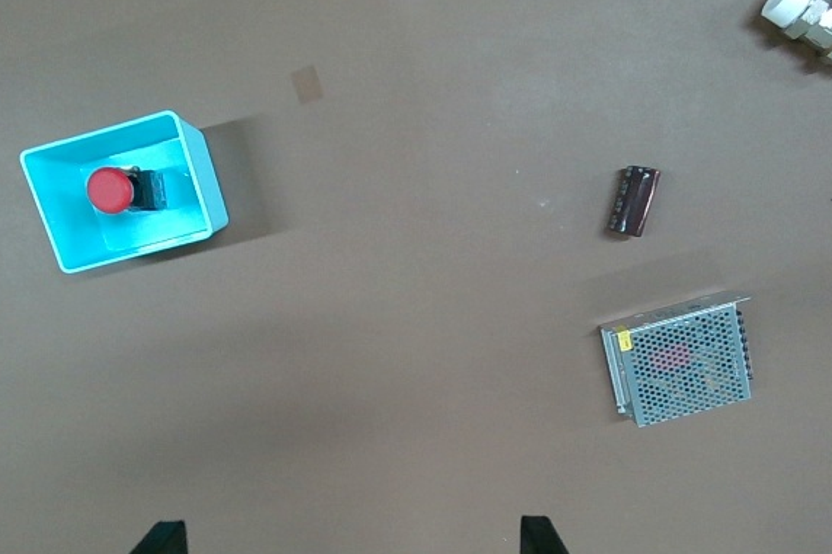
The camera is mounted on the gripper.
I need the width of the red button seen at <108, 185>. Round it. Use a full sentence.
The true width of the red button seen at <108, 185> is 4 cm.
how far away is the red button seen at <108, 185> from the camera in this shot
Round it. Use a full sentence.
The red button seen at <108, 185> is at a depth of 47 cm.
